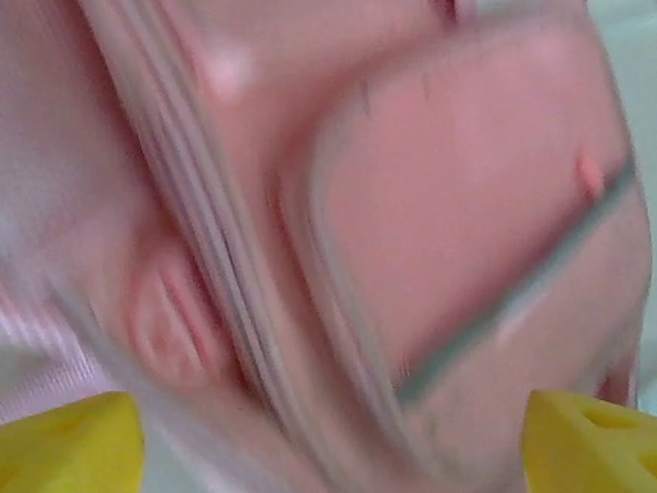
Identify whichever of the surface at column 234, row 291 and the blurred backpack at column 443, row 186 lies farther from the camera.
The blurred backpack at column 443, row 186
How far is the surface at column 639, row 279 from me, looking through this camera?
0.305 m
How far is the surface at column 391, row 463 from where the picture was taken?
0.198 m
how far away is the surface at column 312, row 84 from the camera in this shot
0.186 m
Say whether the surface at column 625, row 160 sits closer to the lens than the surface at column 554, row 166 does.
No
